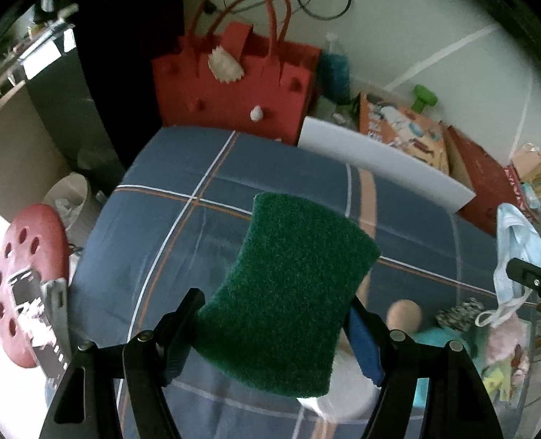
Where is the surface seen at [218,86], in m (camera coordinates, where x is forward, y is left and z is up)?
(0.333, 0.089, 0.236)

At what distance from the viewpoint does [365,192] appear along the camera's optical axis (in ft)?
1.050

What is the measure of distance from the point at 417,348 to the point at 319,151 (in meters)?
0.371

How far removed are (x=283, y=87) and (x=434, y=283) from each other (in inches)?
14.86

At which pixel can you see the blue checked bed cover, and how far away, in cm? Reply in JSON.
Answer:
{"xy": [183, 187], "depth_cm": 28.1}

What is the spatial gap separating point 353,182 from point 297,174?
0.090 meters

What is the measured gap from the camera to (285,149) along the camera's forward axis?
1.132 ft

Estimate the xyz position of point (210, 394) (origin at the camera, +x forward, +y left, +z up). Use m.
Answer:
(0.169, 0.061, -0.177)

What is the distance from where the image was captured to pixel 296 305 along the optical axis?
9.2 cm

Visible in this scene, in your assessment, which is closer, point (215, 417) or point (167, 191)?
point (215, 417)

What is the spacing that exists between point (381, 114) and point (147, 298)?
0.526 metres

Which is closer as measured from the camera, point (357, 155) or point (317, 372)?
point (317, 372)

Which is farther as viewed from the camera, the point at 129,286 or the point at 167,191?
the point at 167,191

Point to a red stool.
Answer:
(46, 265)

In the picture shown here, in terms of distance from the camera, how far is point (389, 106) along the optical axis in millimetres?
406

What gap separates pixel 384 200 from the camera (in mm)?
318

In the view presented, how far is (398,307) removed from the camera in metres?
0.224

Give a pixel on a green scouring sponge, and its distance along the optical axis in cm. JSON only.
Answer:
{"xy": [291, 296], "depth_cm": 9.3}

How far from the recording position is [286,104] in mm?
333

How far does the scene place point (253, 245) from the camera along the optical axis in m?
0.104

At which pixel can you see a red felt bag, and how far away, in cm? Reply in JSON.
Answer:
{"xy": [233, 83], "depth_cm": 32.6}
